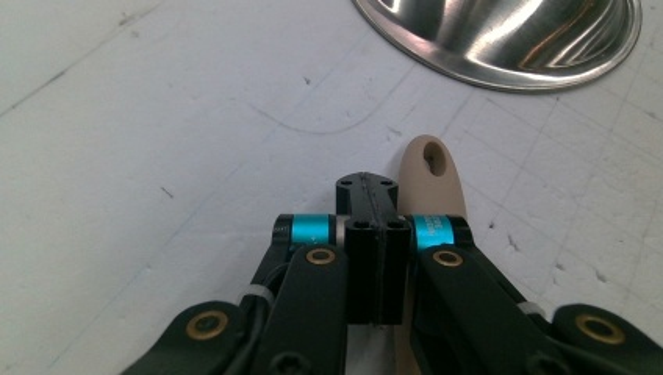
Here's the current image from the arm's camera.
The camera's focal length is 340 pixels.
### Quick one: how much further out is the surface at [11, 175] than the surface at [379, 216], in mm? Reply in plain English.
The extra depth of the surface at [11, 175] over the surface at [379, 216] is 32 millimetres.

### How far does the surface at [129, 32] lie from the point of view of this shot, in mm? Reply in plain English.
The z-distance from the camera to the surface at [129, 32] is 135 millimetres.

### Find the depth of the surface at [499, 63]. Use mm. Reply in plain English.
The estimated depth of the surface at [499, 63] from the camera is 140 millimetres.

### Check the photo: how much farther is the surface at [573, 208] than the surface at [451, 230], in mm? Reply in plain English.
The front-to-back separation from the surface at [451, 230] back to the surface at [573, 208] is 44 millimetres.

### How far back from the lens is the surface at [169, 130], in mm? Reply in plain English.
Looking through the camera, the surface at [169, 130] is about 120 millimetres away.

